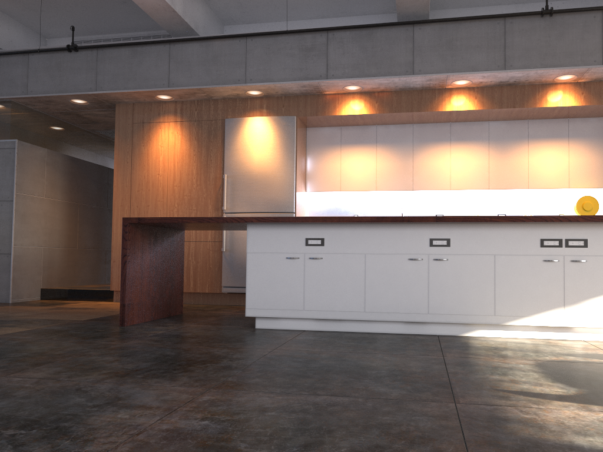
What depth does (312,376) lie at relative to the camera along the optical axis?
8.83ft

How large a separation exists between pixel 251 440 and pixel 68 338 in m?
2.69

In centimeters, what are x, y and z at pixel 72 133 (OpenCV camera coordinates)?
(-398, -165, 825)

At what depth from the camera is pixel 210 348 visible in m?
3.49

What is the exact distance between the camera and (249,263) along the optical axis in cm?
452

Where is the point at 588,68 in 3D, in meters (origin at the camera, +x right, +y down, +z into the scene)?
(2.87, -1.83, 5.66)

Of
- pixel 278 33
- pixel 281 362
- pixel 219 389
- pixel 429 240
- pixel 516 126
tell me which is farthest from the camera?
pixel 516 126

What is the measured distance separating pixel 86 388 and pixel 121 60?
212 inches

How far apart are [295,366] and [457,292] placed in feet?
5.84

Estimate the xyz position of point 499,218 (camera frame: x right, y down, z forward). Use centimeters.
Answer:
(136, -15, 405)

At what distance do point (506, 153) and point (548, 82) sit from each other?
3.32 ft

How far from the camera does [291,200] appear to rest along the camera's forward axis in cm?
661

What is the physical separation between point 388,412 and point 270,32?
5248 millimetres

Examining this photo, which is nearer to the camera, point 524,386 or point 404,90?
point 524,386

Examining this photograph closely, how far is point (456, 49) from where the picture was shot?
5.88m

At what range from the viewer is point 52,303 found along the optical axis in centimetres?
678

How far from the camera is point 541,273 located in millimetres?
4083

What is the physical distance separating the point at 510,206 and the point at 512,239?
117 inches

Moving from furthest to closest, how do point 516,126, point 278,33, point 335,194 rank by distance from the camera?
1. point 335,194
2. point 516,126
3. point 278,33

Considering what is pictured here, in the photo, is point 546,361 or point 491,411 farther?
point 546,361

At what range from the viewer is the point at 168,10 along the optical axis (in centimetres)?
604

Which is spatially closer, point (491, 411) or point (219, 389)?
point (491, 411)

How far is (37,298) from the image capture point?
23.8 ft
